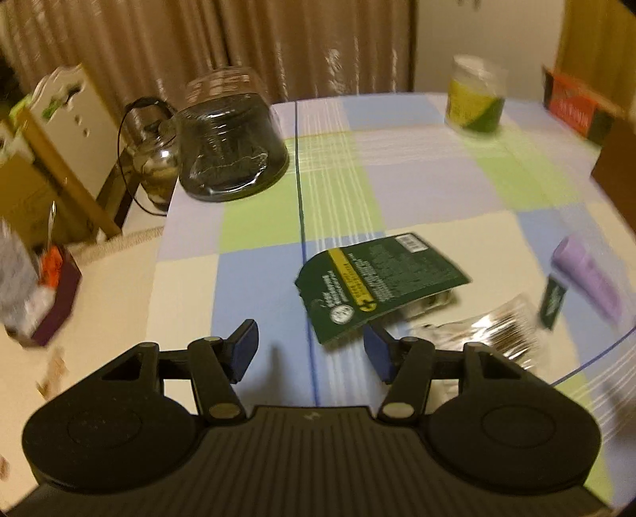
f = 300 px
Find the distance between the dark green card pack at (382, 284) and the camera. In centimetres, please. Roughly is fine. I'd estimate 19 centimetres.
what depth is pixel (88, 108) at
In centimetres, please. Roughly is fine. Pixel (88, 108) sits about 64 centimetres away.
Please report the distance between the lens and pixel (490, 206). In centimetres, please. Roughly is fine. The camera is 26 centimetres from pixel (490, 206).
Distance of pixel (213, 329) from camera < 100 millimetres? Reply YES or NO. NO
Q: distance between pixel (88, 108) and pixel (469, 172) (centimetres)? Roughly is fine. It's about 101 centimetres.
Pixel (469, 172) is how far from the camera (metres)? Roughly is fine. Looks like 0.30 metres.
